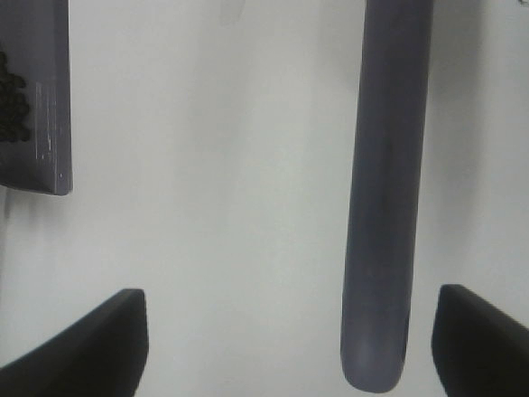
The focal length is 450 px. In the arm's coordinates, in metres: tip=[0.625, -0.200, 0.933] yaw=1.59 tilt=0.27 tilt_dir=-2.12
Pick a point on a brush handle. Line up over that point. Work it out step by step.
Brush handle: pixel (395, 38)
Where the gripper would land: (348, 184)
Offset right in the image ≈ 0.024 m
Offset up in the image ≈ 0.080 m
Image right, in the arm's axes = (cos(yaw), sin(yaw)) = (cos(1.59), sin(1.59)) = (-0.019, 1.000)
Image up, in the arm's axes = (-sin(yaw), cos(yaw)) = (-1.000, -0.019)
Move = offset right · image right + offset up · image up = 0.024 · (-0.019, 1.000) + 0.080 · (-1.000, -0.019) = (-0.080, 0.022) m
New position = tip + move = (0.625, -0.200) + (-0.080, 0.022) = (0.545, -0.178) m
Length of the move = √((-0.080)² + 0.022²) = 0.083 m
Lined up before the move (within 0.02 m)? 0.083 ≥ 0.02, so no
